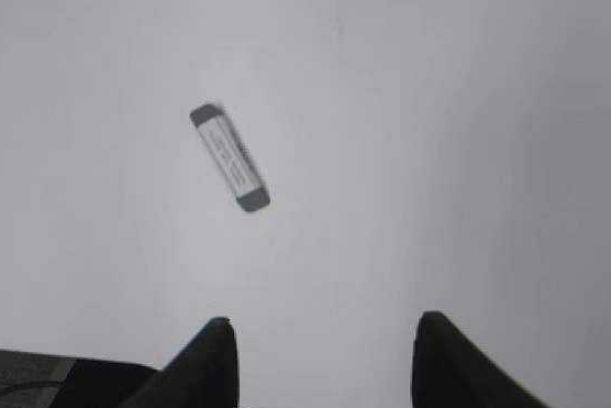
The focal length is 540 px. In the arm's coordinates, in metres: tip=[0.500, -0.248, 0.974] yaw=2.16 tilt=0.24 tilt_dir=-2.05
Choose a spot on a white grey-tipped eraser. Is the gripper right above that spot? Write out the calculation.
White grey-tipped eraser: pixel (229, 157)
Where the gripper would land: (359, 218)
Gap right in the picture ≈ -0.072 m
Gap up in the picture ≈ 0.033 m
Picture right, in the arm's axes = (cos(yaw), sin(yaw)) = (cos(2.16), sin(2.16)) = (-0.556, 0.831)
Picture up, in the arm's axes = (-sin(yaw), cos(yaw)) = (-0.831, -0.556)
Move = gap right * picture right + gap up * picture up = -0.072 * (-0.556, 0.831) + 0.033 * (-0.831, -0.556) = (0.013, -0.078) m
Goal = tip + move = (0.500, -0.248) + (0.013, -0.078) = (0.513, -0.326) m
Distance to move = sqrt(0.013^2 + (-0.078)^2) = 0.079 m
Lined up (within 0.02 m)? 0.079 >= 0.02, so no
